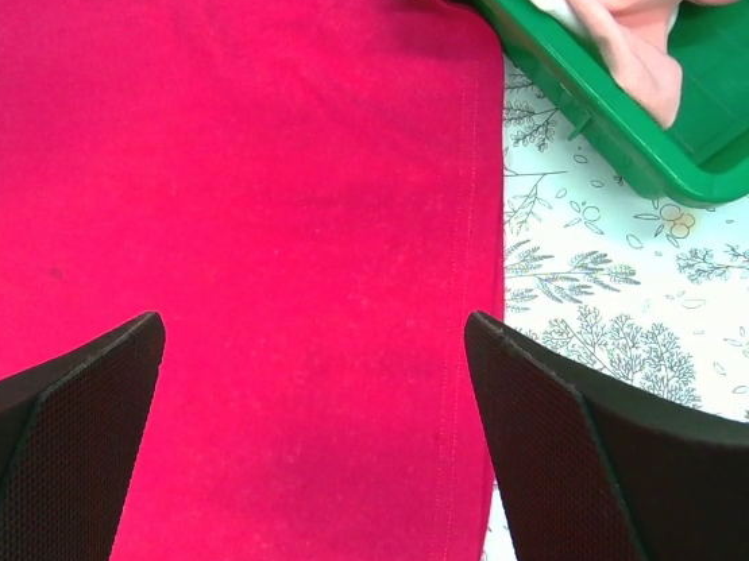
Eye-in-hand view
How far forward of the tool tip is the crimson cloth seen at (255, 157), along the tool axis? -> 16 centimetres.
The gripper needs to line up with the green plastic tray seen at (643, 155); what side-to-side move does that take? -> Right 13 centimetres.
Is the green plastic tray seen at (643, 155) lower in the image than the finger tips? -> No.
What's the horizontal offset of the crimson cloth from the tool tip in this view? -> Left 3 centimetres.
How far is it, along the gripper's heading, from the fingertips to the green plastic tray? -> 8 centimetres.
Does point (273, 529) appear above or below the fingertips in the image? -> Below.
